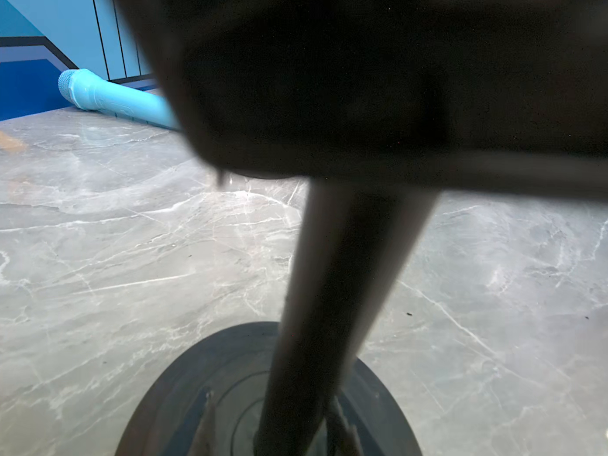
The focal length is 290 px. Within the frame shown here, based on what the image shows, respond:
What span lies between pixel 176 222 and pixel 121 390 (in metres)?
0.13

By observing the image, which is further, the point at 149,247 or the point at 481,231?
the point at 481,231

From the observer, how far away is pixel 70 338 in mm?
134

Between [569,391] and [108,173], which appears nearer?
[569,391]

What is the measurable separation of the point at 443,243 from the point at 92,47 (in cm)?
57.3

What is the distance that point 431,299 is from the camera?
0.20 metres

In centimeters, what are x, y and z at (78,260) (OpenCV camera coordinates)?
(-14.5, 1.9, 17.4)

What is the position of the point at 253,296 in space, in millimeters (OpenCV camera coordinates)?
(-32, 39, 177)

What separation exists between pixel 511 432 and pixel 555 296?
0.12m

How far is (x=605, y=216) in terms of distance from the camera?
348 mm

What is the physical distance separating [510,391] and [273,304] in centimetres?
12.8

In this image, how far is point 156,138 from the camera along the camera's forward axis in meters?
0.34

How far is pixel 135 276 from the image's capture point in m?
0.17

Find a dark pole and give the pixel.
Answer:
(339,294)

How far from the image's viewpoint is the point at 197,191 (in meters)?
0.26

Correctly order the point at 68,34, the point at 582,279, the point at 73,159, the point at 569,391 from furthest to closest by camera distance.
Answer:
1. the point at 68,34
2. the point at 73,159
3. the point at 582,279
4. the point at 569,391

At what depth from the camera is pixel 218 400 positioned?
11.0 cm

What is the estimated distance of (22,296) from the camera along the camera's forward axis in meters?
0.15
